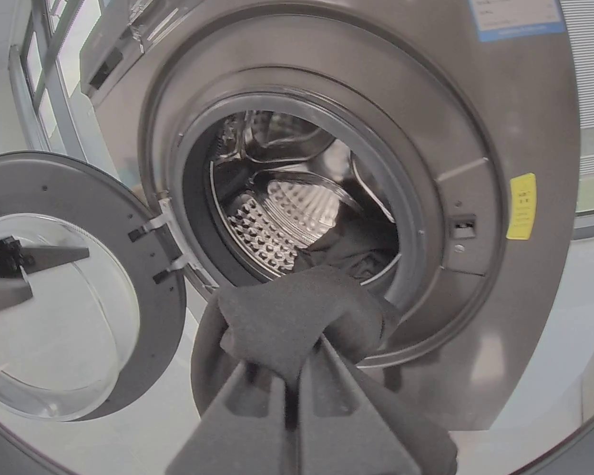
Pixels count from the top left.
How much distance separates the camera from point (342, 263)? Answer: Roughly 16.5 in from the viewpoint.
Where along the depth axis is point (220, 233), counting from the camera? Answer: The depth is 16.0 in.
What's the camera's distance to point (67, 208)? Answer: Depth: 10.1 in.
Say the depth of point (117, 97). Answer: I'd say 10.4 in.
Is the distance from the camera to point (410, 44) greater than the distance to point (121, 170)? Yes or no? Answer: No
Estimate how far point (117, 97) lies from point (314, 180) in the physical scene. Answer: 16.3 in or so.
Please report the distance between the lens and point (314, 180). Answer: It's roughly 21.3 in from the lens.
